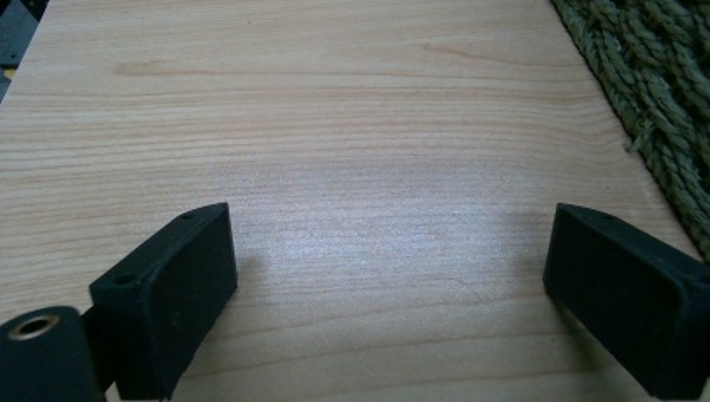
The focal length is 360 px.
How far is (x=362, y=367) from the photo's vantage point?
0.304ft

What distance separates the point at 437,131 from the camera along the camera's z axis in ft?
0.418

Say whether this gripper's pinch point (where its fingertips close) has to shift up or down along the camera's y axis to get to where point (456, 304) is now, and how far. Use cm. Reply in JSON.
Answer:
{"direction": "down", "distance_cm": 2.1}

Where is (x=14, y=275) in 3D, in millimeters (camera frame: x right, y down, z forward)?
(-97, 21, 103)

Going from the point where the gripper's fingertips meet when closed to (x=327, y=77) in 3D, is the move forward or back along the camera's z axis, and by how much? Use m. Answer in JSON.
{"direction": "forward", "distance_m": 0.025}

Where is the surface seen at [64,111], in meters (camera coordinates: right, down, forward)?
(-0.104, -0.032, 0.129)

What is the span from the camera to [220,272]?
3.10 inches

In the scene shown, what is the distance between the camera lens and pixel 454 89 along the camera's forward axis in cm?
13.6

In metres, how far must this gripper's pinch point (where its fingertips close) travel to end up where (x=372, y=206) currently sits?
0.007

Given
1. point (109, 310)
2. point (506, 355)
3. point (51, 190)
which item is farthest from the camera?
point (51, 190)

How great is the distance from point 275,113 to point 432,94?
58mm

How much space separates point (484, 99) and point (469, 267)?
66 mm

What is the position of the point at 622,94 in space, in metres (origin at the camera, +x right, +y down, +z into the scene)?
(0.095, -0.038, 0.129)

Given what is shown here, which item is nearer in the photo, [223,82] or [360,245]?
[360,245]

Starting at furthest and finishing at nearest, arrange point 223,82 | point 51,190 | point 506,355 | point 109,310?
point 223,82, point 51,190, point 506,355, point 109,310

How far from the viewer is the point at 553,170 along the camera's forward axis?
12.1 cm

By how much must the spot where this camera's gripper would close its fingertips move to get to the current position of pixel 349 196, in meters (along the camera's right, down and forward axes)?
(-0.012, -0.009, 0.002)

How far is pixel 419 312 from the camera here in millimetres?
99

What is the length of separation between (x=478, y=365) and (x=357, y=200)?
5.7 centimetres

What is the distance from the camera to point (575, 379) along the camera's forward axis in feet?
0.291

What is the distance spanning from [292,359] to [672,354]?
7.8cm

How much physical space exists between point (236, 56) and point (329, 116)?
0.048m

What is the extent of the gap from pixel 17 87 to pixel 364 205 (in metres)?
0.137

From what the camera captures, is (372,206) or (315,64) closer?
(372,206)

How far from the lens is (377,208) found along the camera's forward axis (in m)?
0.113

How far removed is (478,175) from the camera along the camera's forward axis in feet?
0.392

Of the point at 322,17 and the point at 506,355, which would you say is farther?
the point at 322,17
